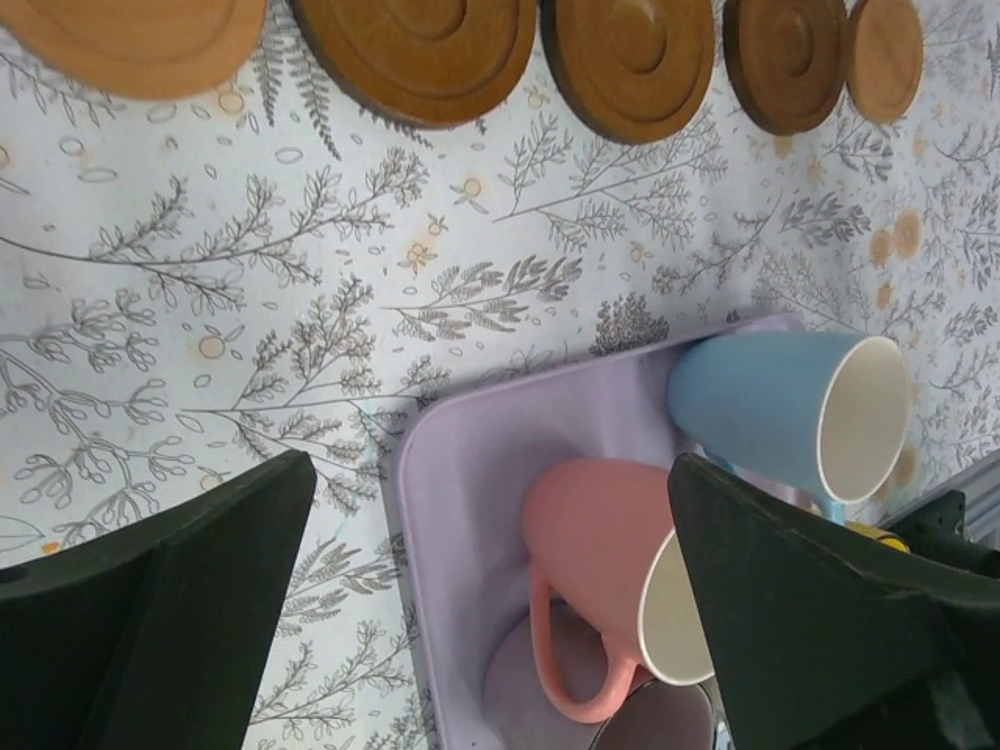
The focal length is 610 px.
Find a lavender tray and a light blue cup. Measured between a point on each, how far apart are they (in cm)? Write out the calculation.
Lavender tray: pixel (477, 449), depth ~ 30.1 cm
Light blue cup: pixel (800, 407), depth ~ 27.6 cm
Difference in the image plane ~ 15.0 cm
Depth difference = 30.1 - 27.6 = 2.5 cm
Distance = sqrt(difference in the image plane**2 + depth difference**2) = sqrt(15.0**2 + 2.5**2) = 15.2 cm
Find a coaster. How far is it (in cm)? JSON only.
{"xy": [630, 61], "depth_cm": 31.3}
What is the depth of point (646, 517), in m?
0.24
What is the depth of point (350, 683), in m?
0.29
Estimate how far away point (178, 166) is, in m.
0.22
